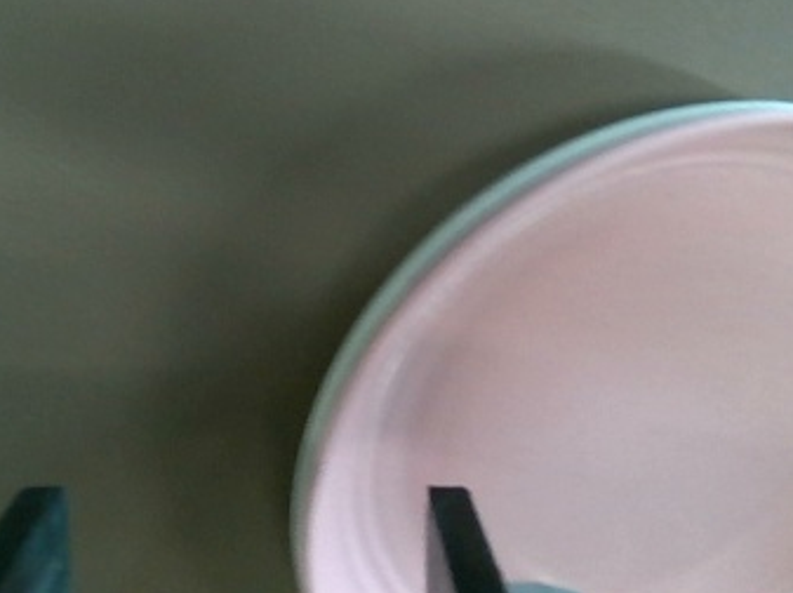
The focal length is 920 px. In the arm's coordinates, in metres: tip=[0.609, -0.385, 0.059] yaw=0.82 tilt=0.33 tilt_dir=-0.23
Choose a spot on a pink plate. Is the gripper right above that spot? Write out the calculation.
Pink plate: at (721, 356)
Spot straight below the gripper: (214, 342)
Error right in the picture ~ 0.137 m
Error up in the picture ~ -0.019 m
Picture right, in the arm's axes = (cos(yaw), sin(yaw)) = (cos(0.82), sin(0.82)) = (0.682, 0.731)
Picture up, in the arm's axes = (-sin(yaw), cos(yaw)) = (-0.731, 0.682)
Move = error right * picture right + error up * picture up = 0.137 * (0.682, 0.731) + (-0.019) * (-0.731, 0.682) = (0.107, 0.087) m
New position = tip + move = (0.609, -0.385) + (0.107, 0.087) = (0.716, -0.298) m
Length of the move = sqrt(0.107**2 + 0.087**2) = 0.138 m
Lined up (within 0.02 m)? 0.138 >= 0.02, so no
